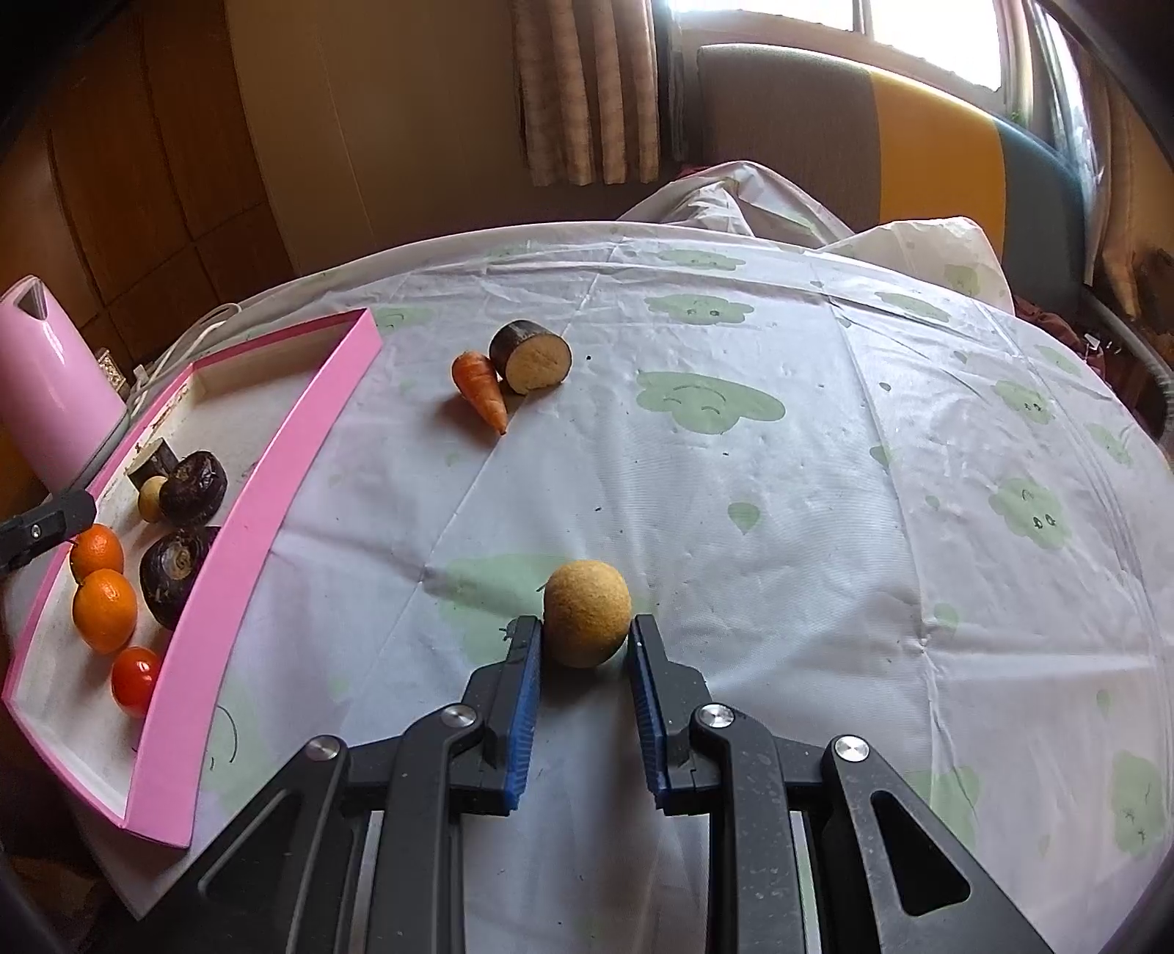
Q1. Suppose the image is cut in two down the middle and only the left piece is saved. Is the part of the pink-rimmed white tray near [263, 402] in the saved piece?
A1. Yes.

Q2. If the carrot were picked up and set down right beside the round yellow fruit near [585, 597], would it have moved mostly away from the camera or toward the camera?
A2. Toward the camera.

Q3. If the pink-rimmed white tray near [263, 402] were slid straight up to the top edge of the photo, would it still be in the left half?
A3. Yes.

